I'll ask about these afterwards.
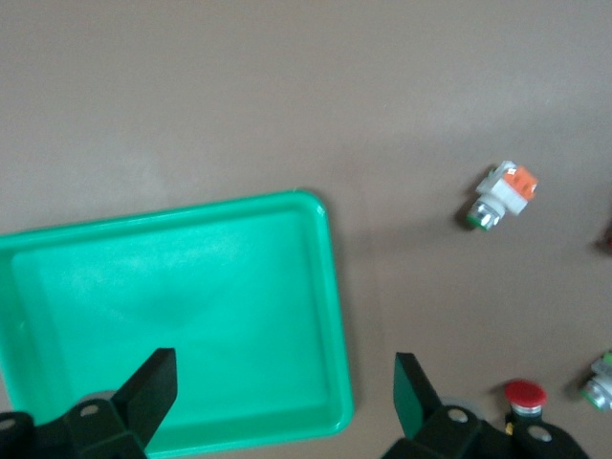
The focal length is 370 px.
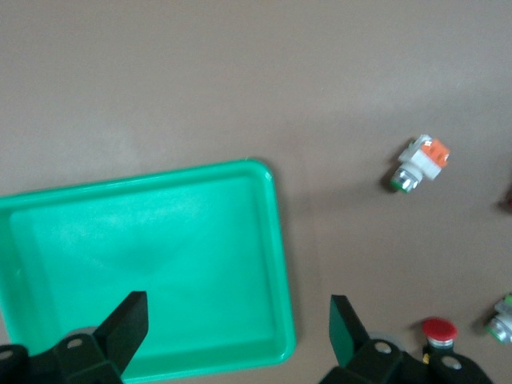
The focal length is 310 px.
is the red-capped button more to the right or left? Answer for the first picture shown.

right

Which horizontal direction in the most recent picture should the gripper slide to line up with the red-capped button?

right

